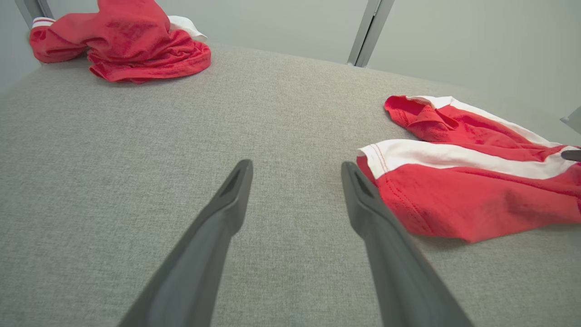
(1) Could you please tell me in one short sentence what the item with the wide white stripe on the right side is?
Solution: It looks like a red and white fabric garment.
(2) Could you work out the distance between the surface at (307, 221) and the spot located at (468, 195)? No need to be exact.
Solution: 134 millimeters
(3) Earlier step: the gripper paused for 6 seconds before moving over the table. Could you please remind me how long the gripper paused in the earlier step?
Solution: The gripper paused for 6 seconds.
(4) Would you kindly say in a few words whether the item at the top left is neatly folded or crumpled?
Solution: Crumpled in a heap
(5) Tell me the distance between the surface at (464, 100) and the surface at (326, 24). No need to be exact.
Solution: 472 millimeters
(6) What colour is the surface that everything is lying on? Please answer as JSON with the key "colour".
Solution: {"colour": "grey"}
